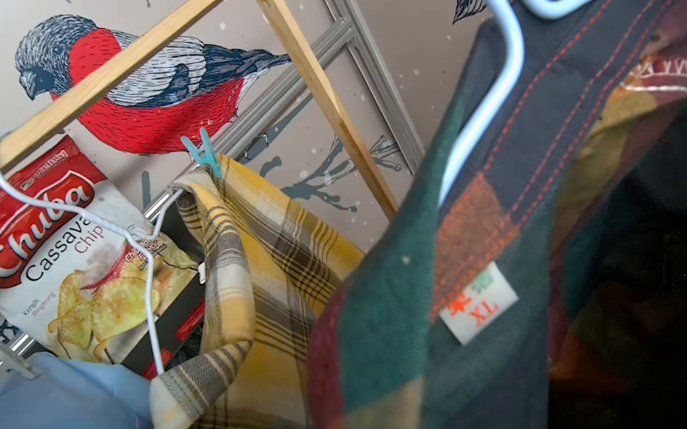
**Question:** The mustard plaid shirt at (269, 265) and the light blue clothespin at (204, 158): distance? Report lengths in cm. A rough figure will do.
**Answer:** 14 cm

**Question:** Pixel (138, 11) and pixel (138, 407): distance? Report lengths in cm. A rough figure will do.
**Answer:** 48 cm

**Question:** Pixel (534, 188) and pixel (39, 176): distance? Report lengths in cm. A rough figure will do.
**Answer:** 56 cm

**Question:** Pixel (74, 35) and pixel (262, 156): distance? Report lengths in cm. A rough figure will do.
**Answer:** 32 cm

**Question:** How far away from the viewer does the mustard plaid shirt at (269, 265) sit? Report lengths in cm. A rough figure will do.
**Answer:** 45 cm

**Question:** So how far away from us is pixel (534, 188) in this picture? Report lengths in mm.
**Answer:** 95 mm

